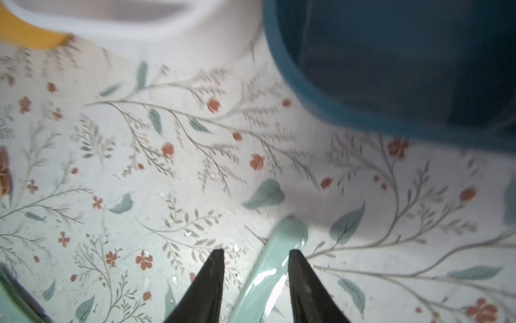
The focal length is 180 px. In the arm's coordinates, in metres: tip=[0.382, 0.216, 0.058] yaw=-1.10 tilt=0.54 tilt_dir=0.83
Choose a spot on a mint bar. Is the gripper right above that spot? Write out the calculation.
Mint bar: at (269, 266)
Going straight down, the gripper lands at: (268, 231)
Error right in the picture ≈ 0.000 m
Error up in the picture ≈ -0.024 m
Picture right, in the arm's axes = (cos(yaw), sin(yaw)) = (cos(-1.10), sin(-1.10)) = (0.454, -0.891)
Picture up, in the arm's axes = (-sin(yaw), cos(yaw)) = (0.891, 0.454)
Move = error right · picture right + error up · picture up = 0.000 · (0.454, -0.891) + (-0.024) · (0.891, 0.454) = (-0.021, -0.011) m
New position = tip + move = (0.382, 0.216) + (-0.021, -0.011) = (0.361, 0.205) m
Length of the move = √((-0.021)² + (-0.011)²) = 0.024 m
Lined up (within 0.02 m)? 0.024 ≥ 0.02, so no
